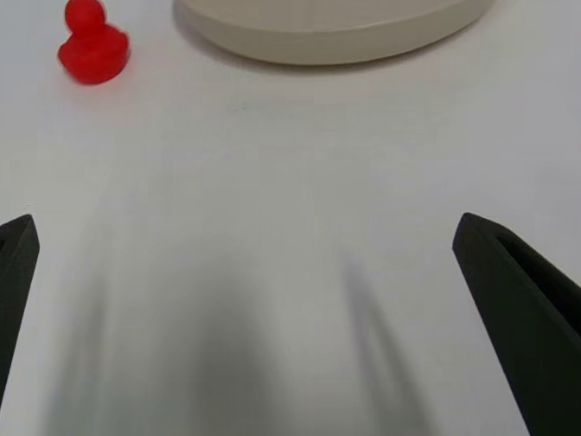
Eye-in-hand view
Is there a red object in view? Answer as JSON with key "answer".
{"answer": "yes"}
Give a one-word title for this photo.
Tabletop
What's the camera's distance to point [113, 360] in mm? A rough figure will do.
205
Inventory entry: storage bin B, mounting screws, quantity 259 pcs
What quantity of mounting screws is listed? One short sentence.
The listed quantity is 259 pcs.
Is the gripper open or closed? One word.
Open
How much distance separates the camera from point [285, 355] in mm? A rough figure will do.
202
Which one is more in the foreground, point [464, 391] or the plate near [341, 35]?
point [464, 391]
